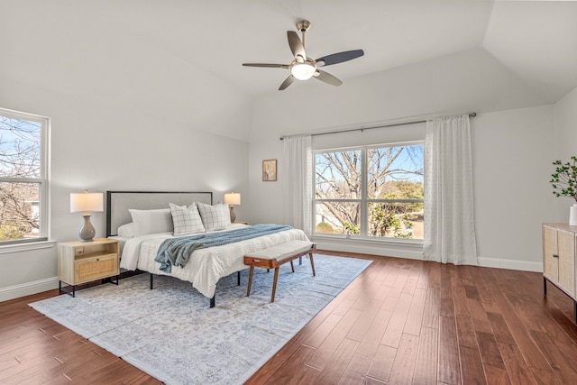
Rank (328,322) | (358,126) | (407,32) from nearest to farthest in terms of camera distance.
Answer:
(328,322), (407,32), (358,126)

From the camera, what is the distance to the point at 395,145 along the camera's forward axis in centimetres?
526

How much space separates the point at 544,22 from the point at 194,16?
3528 mm

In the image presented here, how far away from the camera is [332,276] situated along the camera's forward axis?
3.96m

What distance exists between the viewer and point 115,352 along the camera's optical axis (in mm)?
2084

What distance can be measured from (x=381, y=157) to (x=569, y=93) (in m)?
2.65

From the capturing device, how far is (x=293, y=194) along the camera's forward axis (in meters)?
6.16

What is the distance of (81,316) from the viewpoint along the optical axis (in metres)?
2.71

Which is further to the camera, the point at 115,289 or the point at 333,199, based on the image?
the point at 333,199

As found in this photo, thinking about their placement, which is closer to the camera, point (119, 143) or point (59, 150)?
point (59, 150)

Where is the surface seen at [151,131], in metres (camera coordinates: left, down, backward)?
(2.28, -1.02, -4.63)

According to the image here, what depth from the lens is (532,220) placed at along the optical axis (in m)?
4.22

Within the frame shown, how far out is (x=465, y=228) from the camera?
180 inches

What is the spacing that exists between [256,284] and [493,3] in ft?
13.3

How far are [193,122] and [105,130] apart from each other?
1.57m

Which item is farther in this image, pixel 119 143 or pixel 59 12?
pixel 119 143

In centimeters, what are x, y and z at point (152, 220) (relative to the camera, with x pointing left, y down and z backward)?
(198, 41, -409)

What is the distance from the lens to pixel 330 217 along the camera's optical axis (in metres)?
6.01

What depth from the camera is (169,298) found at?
3.12 m

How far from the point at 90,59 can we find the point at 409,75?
14.5ft

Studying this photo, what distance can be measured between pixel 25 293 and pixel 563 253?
5.77 m

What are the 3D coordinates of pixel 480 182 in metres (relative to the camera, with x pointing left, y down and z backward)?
(-3.10, -0.16, -4.52)

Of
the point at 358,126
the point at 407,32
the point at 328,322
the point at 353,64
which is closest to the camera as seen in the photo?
the point at 328,322
